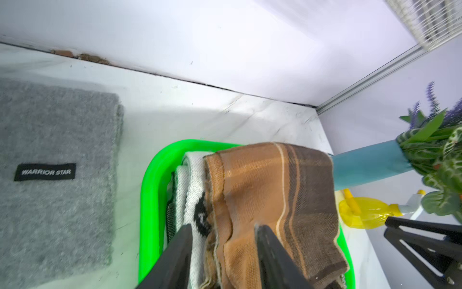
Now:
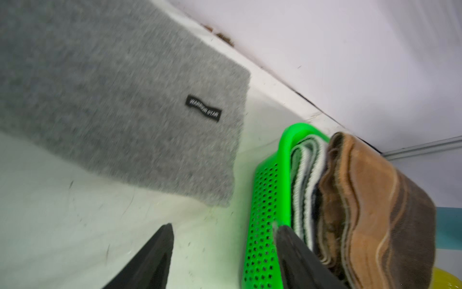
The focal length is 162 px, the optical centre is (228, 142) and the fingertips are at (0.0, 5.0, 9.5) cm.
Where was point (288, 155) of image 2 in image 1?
[155, 190]
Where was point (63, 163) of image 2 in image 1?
out of view
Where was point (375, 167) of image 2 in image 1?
[254, 168]
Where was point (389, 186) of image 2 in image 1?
[278, 173]
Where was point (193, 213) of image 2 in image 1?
[81, 281]
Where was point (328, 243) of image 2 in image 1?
[208, 262]
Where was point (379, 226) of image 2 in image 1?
[267, 217]
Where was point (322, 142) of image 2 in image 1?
[194, 161]
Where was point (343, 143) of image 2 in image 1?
[209, 164]
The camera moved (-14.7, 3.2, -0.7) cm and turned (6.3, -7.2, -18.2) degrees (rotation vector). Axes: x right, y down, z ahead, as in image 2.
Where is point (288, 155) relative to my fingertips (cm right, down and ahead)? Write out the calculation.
Same point in image 1: (155, 190)
Lens distortion: small
Without the rotation = (155, 190) rotated by (-6.3, 7.2, 18.2) degrees = (163, 185)
Disparity in x = 163 − 288 = -125 px
Pixels from centre = 163 − 228 = -65 px
Depth = (focal length × move right − pixels from centre × move ahead) / disparity = (162 × (-14.7) − (-65) × (-0.7)) / (-125) = (-2381.4 − 45.5) / (-125) = -2426.9 / (-125) = 19.4 cm
Right of the camera = (x − centre x) × depth / focal length = (288 − 228) × 19.4 / 162 = 7.2 cm
Down from the camera = (y − centre y) × depth / focal length = (155 − 142) × 19.4 / 162 = 1.6 cm
Offset = (right, down, depth) − fingertips = (7.2, 1.6, 19.4) − (0.0, 5.0, 9.5) = (7.2, -3.4, 9.9) cm
Would the fingertips close on that exact spot? no
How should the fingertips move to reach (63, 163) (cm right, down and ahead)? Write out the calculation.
Same point in image 1: out of view, so can't triangulate
Depth by eye ≈ 15.7 cm
Right of the camera = (x − centre x) × depth / focal length = (63 − 228) × 15.7 / 162 = -16.0 cm
Down from the camera = (y − centre y) × depth / focal length = (163 − 142) × 15.7 / 162 = 2.0 cm
Offset = (right, down, depth) − fingertips = (-16.0, 2.0, 15.7) − (0.0, 5.0, 9.5) = (-16.0, -3.0, 6.2) cm
Would the fingertips close on that exact spot? no
